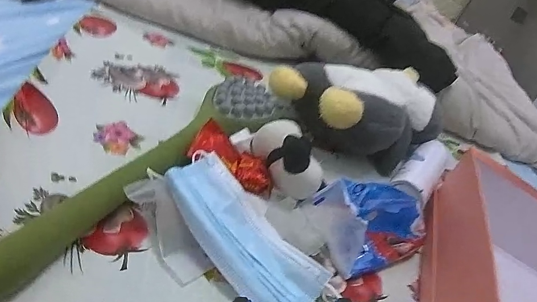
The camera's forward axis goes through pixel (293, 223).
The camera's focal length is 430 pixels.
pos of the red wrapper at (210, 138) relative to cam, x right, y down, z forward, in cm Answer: (-8.9, -7.7, 44.7)
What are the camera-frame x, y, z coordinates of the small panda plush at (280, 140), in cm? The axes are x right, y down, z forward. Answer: (-1.5, -7.9, 47.7)
